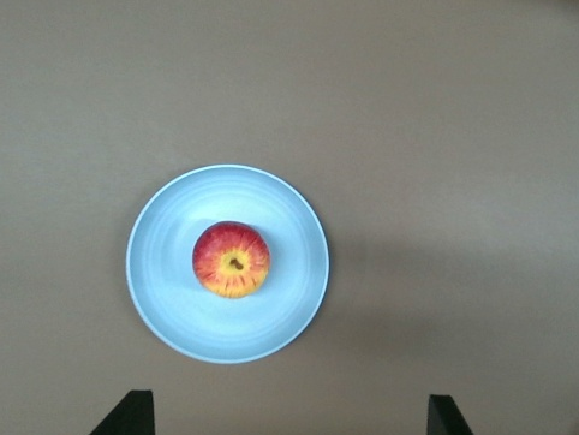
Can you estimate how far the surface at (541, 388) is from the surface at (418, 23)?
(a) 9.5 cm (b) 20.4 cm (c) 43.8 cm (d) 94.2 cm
c
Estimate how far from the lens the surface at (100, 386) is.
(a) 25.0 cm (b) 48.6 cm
b
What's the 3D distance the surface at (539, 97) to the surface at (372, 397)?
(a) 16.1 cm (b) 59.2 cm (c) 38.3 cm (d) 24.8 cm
c
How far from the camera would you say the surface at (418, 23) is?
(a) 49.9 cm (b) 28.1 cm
a
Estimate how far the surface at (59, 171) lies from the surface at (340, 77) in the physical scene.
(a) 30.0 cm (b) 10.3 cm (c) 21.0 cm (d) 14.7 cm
a
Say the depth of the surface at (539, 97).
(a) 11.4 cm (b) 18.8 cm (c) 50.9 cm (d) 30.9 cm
c
